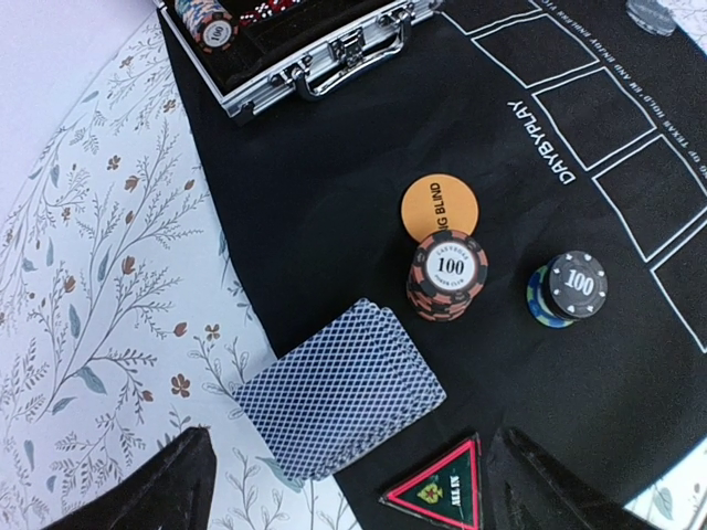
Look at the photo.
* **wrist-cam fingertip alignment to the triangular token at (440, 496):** Right 5.2 cm / down 11.6 cm
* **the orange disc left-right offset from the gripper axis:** Right 5.4 cm
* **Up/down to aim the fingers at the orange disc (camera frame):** Up
